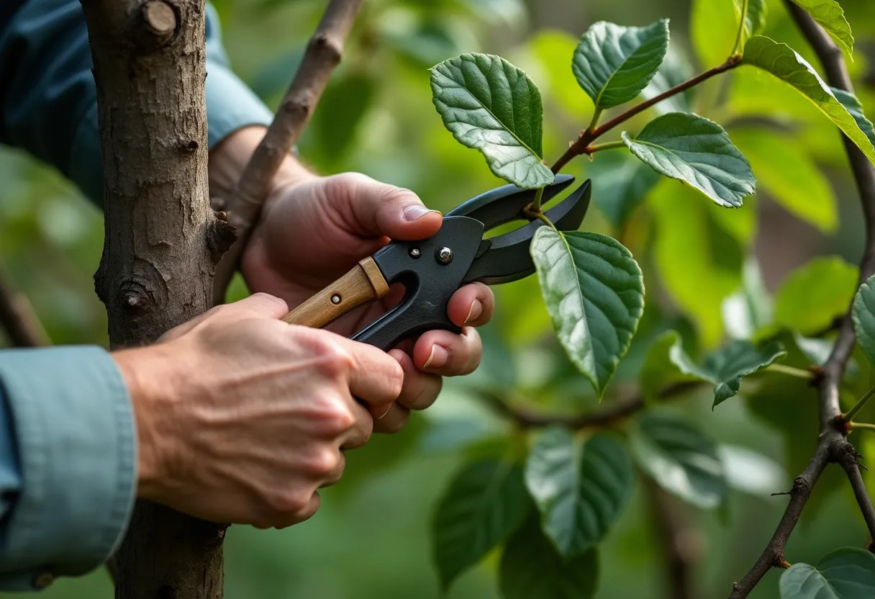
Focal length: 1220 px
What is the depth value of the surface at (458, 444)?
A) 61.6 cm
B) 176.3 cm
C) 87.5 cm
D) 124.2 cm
C

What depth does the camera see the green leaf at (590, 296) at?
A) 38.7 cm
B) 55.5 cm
B

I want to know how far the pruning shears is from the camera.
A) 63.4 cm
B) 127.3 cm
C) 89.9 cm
A

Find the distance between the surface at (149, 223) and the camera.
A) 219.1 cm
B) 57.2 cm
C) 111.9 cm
B

